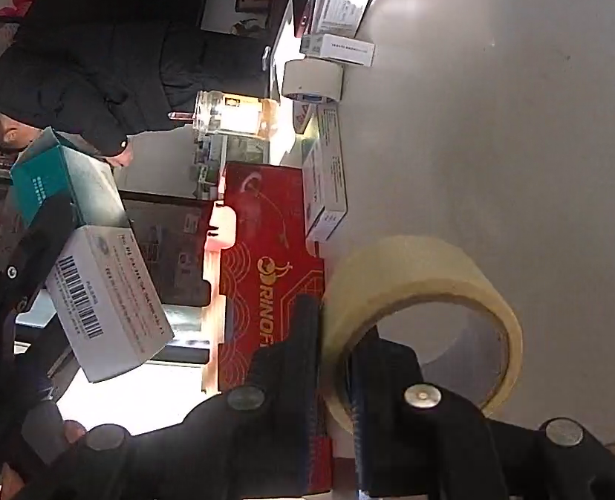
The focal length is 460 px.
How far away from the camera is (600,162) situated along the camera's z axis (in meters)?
0.124

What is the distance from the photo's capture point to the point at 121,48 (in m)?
0.908

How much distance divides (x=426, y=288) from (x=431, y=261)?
11 mm

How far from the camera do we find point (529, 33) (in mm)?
154

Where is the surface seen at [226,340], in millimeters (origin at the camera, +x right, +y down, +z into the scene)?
(-64, 73, 355)

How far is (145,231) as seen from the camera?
167.9cm

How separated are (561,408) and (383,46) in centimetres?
26.0

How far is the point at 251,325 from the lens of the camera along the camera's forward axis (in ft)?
1.197

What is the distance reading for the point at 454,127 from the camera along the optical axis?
0.210m

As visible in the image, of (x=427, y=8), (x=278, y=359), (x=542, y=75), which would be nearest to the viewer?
(x=278, y=359)

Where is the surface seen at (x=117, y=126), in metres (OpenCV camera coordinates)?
(-0.464, -0.286, 1.013)

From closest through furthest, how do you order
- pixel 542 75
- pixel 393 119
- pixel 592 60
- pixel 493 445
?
1. pixel 493 445
2. pixel 592 60
3. pixel 542 75
4. pixel 393 119

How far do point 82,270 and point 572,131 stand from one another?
193mm

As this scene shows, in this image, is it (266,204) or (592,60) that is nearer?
(592,60)

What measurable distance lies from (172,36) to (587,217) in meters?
1.033

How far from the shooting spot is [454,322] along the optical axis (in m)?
0.202

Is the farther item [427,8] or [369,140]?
[369,140]

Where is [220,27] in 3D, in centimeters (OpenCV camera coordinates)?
(-53.0, -130.5, 244.8)

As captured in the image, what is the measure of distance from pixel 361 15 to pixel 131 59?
0.783 meters

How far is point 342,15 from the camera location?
32.8cm

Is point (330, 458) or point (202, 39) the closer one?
point (330, 458)

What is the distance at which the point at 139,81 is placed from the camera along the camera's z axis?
0.955m

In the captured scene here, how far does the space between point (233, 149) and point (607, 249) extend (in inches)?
76.51
